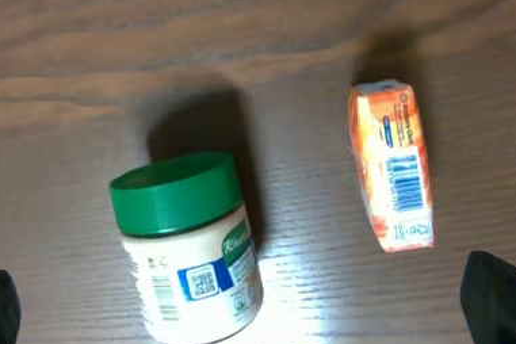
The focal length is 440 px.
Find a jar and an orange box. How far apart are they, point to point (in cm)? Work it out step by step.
Jar: pixel (176, 197), depth ≈ 20.0 cm
Orange box: pixel (388, 140), depth ≈ 19.1 cm
Difference in the image plane ≈ 9.6 cm
Depth difference = 20.0 − 19.1 = 0.9 cm
Straight-line distance = √(difference in the image plane² + depth difference²) = √(9.6² + 0.9²) = 9.6 cm
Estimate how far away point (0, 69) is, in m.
0.269
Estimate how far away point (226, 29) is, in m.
0.245
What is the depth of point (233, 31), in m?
0.244
